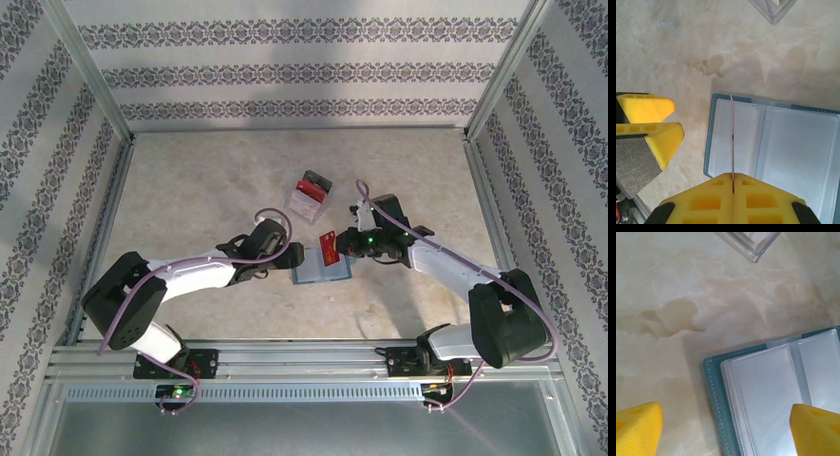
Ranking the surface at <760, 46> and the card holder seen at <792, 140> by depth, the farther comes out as the surface at <760, 46>.
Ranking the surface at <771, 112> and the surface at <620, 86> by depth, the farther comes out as the surface at <620, 86>.
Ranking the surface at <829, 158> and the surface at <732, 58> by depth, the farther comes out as the surface at <732, 58>.
